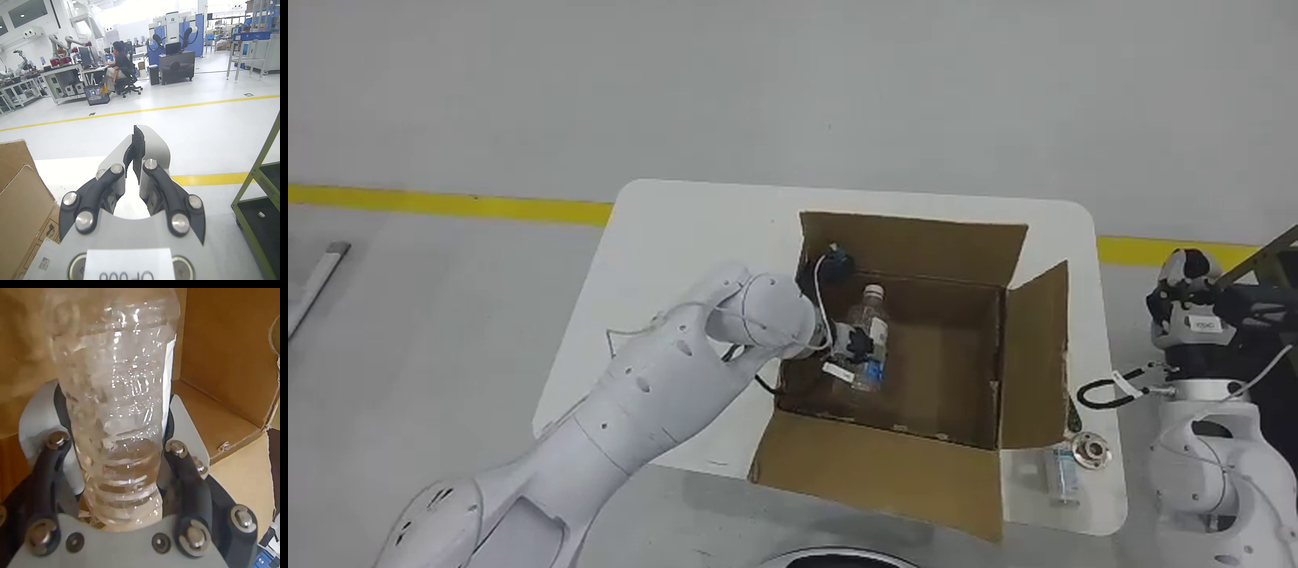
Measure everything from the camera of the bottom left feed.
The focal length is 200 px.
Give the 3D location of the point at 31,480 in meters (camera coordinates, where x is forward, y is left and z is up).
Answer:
(0.079, 0.043, -0.021)

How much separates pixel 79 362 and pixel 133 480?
7.0cm

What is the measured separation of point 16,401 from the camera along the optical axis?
0.23 meters

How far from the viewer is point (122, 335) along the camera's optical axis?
0.243 ft

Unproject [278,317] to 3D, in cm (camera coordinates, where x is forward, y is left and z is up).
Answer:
(18.7, -13.3, 10.5)

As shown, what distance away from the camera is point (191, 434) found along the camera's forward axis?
0.351 ft

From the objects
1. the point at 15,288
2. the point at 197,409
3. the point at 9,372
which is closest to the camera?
the point at 15,288

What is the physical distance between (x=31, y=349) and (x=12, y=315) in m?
0.04

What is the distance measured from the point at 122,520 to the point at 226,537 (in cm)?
7.2

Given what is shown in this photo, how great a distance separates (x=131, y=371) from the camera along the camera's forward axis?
3.28 inches

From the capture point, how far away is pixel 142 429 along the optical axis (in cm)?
10.1

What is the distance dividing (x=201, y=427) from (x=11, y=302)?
0.25m

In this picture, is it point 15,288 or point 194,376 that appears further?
point 194,376

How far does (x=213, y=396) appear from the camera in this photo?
30.0cm

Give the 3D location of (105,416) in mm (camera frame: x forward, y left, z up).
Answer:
(93, 16, 5)

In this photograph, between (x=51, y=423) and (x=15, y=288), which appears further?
(x=15, y=288)

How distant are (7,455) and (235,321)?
11.86 inches

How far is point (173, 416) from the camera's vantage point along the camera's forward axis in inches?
4.48

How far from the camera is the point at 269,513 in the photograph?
28.3 centimetres

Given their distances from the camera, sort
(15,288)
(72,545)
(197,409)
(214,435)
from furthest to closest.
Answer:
(197,409) > (214,435) > (15,288) > (72,545)

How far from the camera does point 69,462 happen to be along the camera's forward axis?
0.304ft

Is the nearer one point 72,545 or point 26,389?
point 72,545

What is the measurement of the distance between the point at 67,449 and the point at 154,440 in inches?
1.74
